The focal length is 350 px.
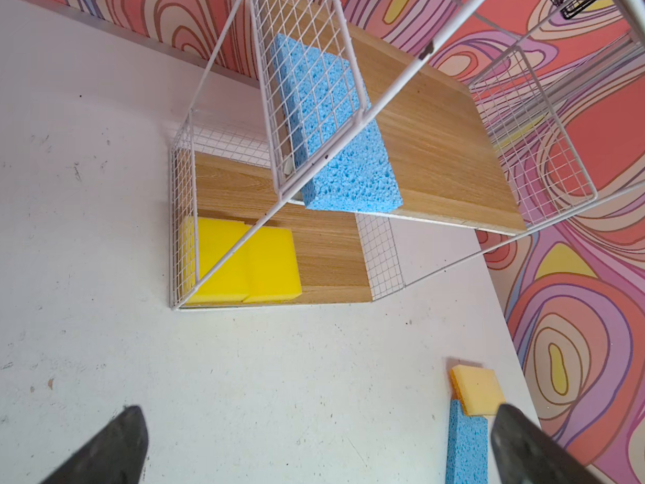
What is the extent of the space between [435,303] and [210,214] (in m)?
0.44

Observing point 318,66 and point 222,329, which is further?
point 222,329

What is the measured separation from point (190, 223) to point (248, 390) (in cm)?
18.8

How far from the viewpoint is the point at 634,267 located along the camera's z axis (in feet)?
2.18

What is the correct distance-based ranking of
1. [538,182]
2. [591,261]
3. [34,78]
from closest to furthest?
1. [34,78]
2. [591,261]
3. [538,182]

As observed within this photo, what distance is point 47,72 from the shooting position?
395 millimetres

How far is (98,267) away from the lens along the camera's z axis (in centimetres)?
35.8

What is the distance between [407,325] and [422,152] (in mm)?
353

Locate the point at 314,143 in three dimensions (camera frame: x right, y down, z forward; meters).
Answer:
(-0.005, -0.057, 0.216)

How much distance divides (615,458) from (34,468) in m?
0.89

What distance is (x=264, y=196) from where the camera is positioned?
1.637ft

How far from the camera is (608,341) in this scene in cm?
69.1

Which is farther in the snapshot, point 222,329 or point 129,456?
point 222,329

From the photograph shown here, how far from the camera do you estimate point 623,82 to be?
2.297 ft

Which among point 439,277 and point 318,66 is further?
point 439,277

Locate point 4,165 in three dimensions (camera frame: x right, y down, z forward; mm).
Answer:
(-313, -71, 341)

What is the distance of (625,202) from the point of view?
683mm

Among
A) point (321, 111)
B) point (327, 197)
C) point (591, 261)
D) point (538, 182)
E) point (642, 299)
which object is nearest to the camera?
point (327, 197)

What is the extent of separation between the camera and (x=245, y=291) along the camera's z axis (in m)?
0.40

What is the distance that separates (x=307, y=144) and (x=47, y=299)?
0.29m

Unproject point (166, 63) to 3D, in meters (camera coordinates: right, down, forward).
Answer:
(-0.225, -0.241, 0.496)

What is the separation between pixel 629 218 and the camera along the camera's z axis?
2.217 ft

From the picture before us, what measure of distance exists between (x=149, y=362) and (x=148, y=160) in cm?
22.4
